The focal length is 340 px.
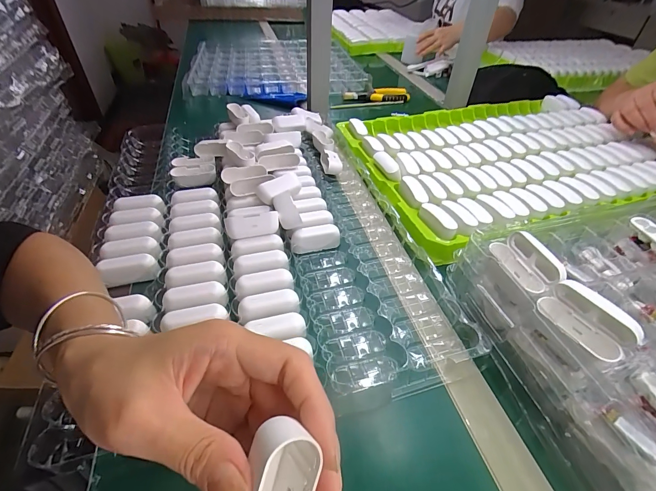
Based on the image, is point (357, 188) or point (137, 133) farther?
point (137, 133)

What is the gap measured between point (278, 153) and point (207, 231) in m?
0.185

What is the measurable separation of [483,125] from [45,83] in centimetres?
105.5

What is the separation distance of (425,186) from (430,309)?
8.37 inches

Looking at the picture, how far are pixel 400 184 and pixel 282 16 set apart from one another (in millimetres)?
1452

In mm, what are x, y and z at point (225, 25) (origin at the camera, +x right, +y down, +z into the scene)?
(-421, -900, 1375)

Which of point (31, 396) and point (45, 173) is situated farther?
point (45, 173)

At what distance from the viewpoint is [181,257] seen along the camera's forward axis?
39.1 centimetres

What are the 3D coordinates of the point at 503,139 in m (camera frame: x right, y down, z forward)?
(0.321, -0.195, 0.614)

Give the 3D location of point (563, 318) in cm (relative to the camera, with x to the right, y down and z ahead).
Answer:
(20.3, 6.3, 29.0)

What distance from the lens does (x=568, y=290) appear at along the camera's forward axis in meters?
0.284

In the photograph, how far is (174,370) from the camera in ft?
0.504

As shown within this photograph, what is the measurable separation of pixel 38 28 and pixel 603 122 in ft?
4.522

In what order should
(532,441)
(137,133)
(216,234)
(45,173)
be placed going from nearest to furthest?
(532,441) < (216,234) < (137,133) < (45,173)

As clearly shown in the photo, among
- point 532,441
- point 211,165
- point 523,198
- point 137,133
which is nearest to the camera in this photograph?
point 532,441

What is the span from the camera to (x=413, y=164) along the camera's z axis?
0.557 meters

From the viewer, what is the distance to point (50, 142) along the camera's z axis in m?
0.887

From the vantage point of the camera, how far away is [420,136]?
0.615 metres

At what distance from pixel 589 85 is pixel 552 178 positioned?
2.129ft

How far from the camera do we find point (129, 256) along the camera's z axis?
1.273ft

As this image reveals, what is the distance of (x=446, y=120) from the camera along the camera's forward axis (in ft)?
2.365

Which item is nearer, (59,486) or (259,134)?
(59,486)

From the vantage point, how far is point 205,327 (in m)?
0.165
